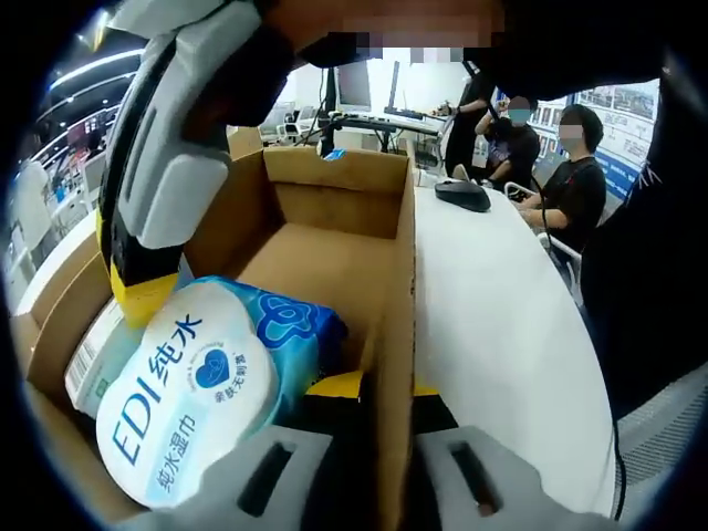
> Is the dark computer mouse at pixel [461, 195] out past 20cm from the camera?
yes
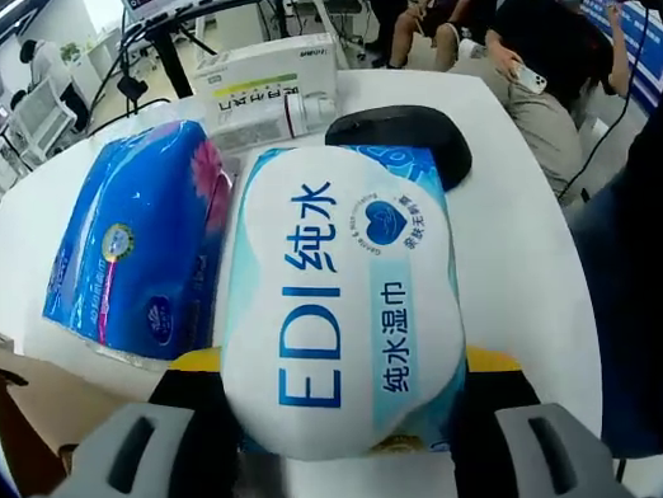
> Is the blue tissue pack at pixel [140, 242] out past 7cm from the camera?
yes
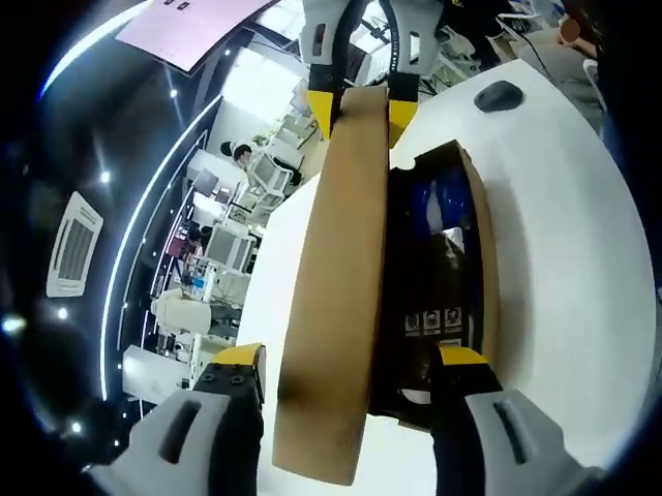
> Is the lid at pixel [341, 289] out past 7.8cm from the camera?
yes
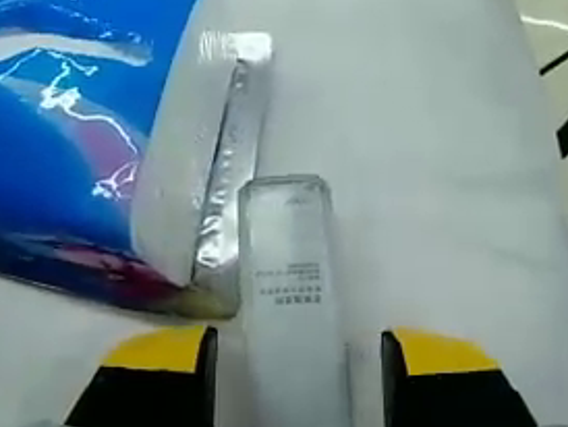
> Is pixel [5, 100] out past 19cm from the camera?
no
